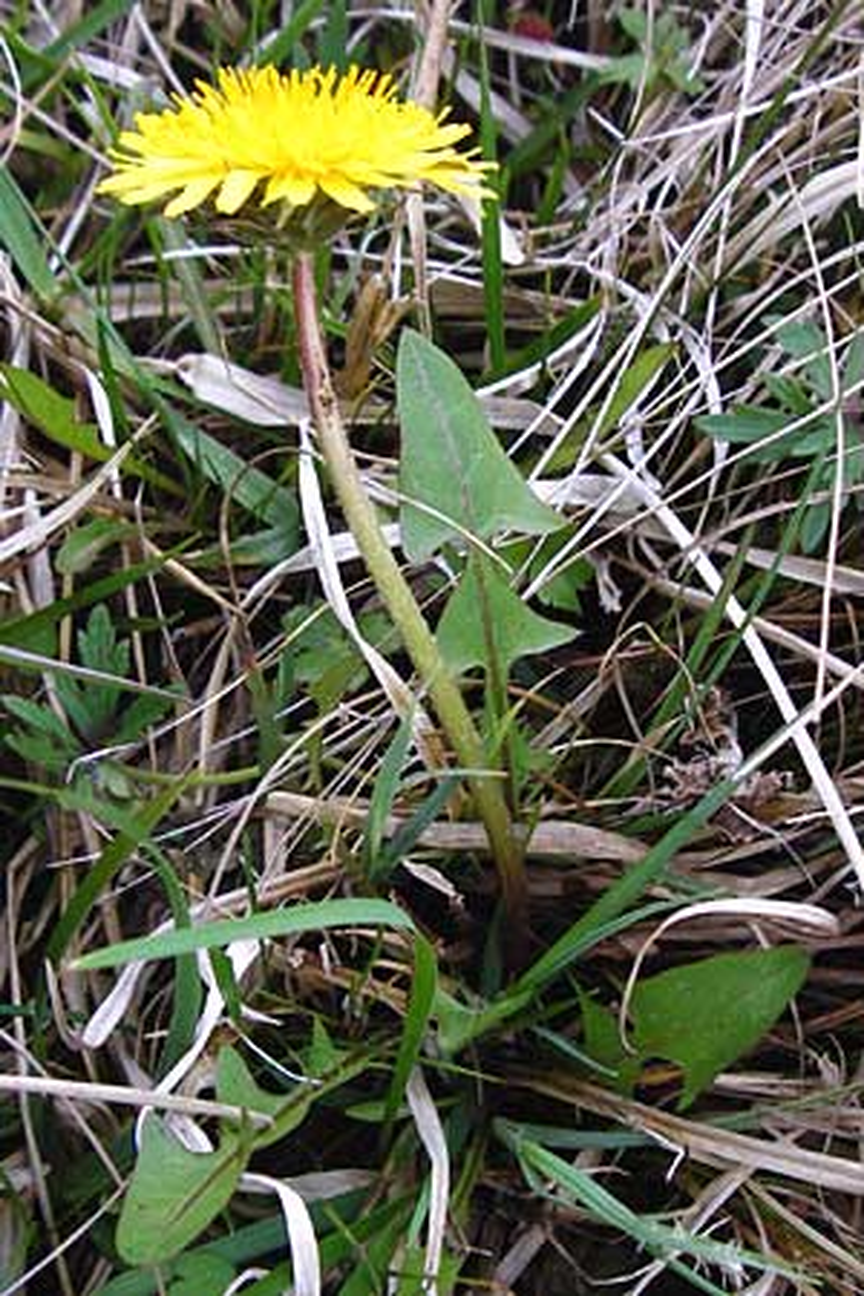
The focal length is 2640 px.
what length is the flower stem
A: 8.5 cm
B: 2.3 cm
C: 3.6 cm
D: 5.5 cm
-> A: 8.5 cm
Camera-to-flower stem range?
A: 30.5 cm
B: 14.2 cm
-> A: 30.5 cm
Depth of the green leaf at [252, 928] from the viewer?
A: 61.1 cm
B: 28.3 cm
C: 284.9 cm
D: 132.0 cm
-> B: 28.3 cm
